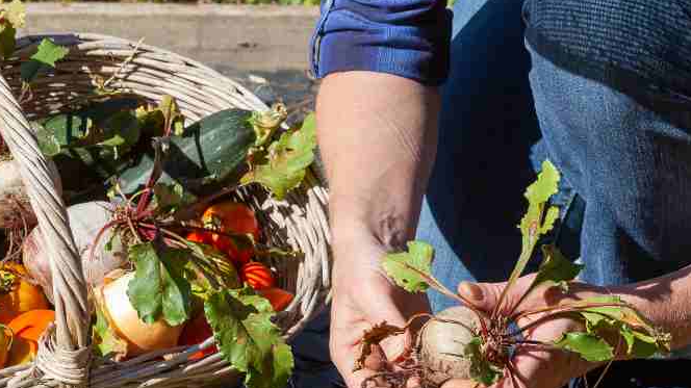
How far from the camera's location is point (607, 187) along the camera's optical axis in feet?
6.70

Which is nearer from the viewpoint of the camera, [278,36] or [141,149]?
[141,149]

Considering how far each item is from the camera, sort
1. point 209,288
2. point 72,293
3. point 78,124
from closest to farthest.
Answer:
point 72,293, point 209,288, point 78,124

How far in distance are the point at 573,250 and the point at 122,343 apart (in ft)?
3.09

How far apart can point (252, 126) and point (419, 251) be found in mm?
815

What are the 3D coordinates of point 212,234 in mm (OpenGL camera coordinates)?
(-249, -76, -2292)

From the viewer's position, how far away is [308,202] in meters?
2.30

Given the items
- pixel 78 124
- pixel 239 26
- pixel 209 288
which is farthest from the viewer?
pixel 239 26

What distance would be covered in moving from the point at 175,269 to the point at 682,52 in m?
0.83

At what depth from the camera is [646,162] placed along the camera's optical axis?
6.47 feet

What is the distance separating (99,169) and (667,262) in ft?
3.60

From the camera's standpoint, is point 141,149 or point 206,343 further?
point 141,149

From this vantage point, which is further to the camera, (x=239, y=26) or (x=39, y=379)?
(x=239, y=26)

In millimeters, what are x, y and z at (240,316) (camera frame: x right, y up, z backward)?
(-151, -178, -1767)

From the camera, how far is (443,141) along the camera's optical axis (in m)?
2.39

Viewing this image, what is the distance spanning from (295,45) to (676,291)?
205cm

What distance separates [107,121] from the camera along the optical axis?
94.6 inches

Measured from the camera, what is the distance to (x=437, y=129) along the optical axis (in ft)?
6.75

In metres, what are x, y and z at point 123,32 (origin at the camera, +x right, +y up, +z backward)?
(-0.62, 0.45, -3.42)

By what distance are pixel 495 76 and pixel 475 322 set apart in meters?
0.81

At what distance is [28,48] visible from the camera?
2.53 meters

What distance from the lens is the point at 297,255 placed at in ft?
7.58

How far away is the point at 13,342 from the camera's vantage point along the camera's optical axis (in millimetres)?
1995
